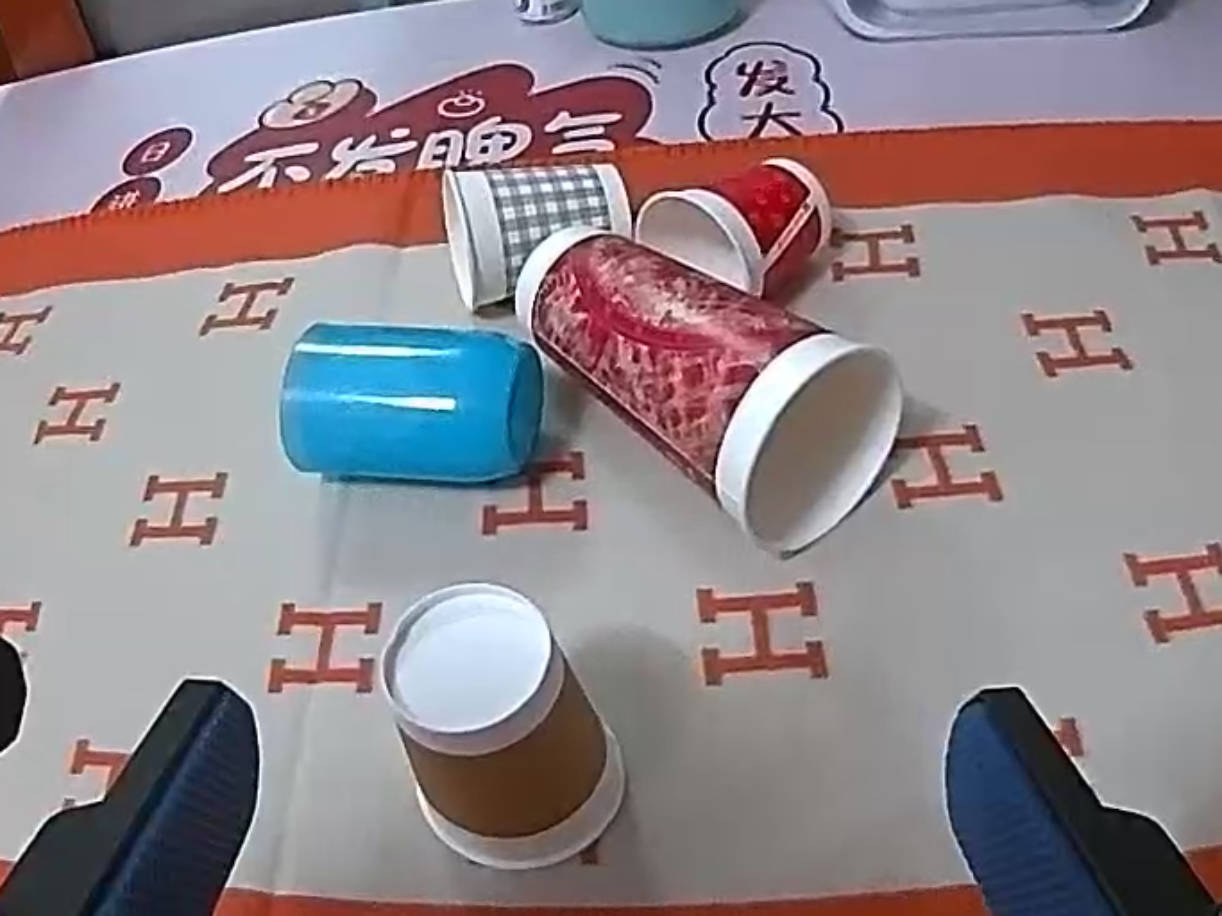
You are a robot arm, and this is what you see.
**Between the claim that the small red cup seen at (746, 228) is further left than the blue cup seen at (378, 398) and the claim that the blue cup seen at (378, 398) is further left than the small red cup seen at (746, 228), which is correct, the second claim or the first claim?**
the second claim

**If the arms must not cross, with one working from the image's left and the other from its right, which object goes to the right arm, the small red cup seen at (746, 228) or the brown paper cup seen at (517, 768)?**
the small red cup

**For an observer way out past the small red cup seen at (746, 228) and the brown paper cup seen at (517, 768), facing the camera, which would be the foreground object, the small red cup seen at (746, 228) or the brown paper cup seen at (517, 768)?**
the small red cup

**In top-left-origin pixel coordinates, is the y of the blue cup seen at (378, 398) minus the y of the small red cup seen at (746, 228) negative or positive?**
positive

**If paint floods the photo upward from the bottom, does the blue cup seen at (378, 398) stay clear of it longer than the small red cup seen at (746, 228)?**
no

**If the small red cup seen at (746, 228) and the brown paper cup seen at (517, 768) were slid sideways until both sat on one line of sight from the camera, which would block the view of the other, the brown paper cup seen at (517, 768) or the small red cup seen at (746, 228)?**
the brown paper cup

